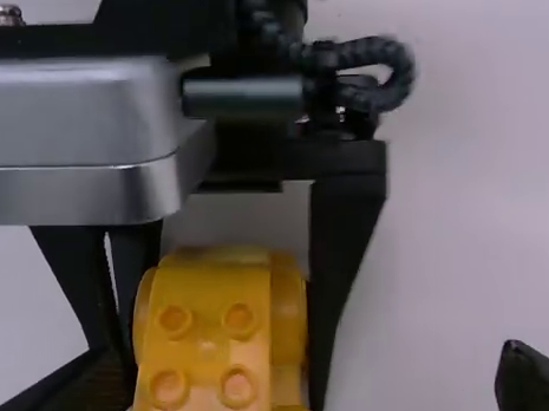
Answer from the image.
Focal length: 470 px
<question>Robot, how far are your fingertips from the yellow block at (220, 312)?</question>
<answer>3.5 centimetres</answer>
